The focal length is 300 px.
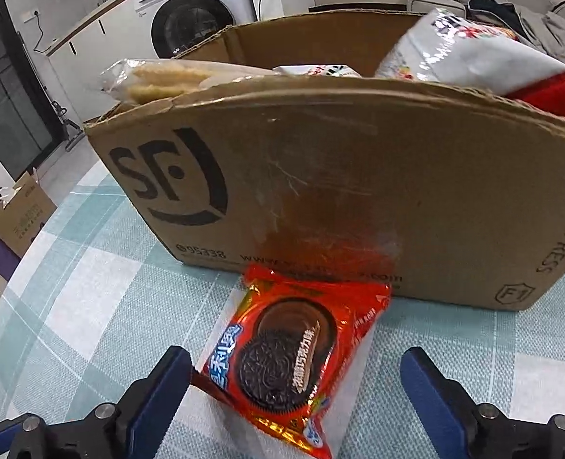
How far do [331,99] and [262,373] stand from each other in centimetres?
9.9

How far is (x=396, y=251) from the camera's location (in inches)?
4.47

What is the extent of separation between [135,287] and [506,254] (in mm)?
217

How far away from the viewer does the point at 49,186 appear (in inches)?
66.97

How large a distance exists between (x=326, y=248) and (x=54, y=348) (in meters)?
0.219

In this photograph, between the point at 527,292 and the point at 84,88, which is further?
the point at 84,88

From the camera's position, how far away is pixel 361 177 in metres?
0.092

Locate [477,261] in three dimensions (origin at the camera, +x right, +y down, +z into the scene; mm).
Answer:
(80, 10, 102)

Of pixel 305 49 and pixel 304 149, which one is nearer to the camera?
pixel 304 149

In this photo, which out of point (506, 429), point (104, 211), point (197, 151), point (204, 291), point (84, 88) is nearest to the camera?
point (506, 429)

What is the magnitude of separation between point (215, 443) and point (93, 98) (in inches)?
108.01

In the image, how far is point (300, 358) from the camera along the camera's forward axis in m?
0.107

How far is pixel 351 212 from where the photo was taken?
105 mm

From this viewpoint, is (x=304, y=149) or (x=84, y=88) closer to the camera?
(x=304, y=149)

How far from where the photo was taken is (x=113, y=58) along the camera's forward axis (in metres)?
1.610

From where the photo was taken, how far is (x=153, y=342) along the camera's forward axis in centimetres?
15.6

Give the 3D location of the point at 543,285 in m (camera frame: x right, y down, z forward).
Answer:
(0.124, 0.021, 0.097)

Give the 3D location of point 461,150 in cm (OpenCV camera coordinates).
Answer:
(5.0, -2.4, 7.0)

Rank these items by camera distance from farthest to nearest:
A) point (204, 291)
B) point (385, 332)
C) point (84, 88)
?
point (84, 88) → point (204, 291) → point (385, 332)

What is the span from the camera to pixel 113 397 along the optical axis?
13.4 centimetres

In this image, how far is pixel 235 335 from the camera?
11.7cm

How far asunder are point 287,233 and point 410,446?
0.368 feet

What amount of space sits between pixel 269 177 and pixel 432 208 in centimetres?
5.8
